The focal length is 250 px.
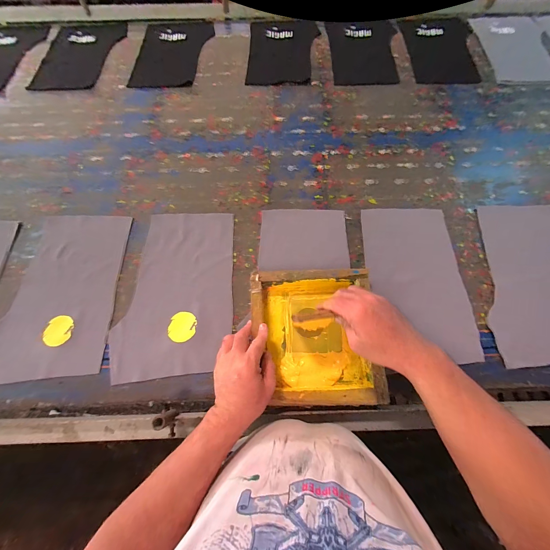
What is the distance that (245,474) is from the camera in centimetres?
31.3

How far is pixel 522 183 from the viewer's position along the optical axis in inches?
25.19

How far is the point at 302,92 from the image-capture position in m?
0.742

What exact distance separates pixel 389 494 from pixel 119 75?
1.186 metres

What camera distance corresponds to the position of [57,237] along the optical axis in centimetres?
57.7

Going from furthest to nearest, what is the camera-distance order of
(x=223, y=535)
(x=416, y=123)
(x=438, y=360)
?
(x=416, y=123) → (x=438, y=360) → (x=223, y=535)

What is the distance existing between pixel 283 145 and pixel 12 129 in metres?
0.740

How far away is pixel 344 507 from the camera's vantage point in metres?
0.266

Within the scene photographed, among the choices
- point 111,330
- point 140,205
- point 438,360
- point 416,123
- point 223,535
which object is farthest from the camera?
point 416,123

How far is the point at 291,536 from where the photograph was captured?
0.235 meters

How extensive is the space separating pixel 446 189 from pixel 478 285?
0.824 ft

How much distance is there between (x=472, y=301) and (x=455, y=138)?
0.461m

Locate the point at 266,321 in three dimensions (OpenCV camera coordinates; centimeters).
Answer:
(-1.8, 9.5, 51.8)

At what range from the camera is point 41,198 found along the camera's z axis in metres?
0.627

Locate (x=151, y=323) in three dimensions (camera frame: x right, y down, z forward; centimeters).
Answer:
(-25.5, 10.0, 52.0)

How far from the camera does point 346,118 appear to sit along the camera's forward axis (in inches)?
27.94

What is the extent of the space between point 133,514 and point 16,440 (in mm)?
331

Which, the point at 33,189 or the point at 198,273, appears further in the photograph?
the point at 33,189

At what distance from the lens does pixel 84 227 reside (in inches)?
23.10

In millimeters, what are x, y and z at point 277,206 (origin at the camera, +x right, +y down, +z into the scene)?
(7, -167, 621)

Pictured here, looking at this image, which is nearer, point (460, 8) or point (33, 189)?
point (33, 189)

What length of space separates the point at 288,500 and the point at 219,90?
946mm

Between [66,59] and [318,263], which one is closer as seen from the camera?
[318,263]
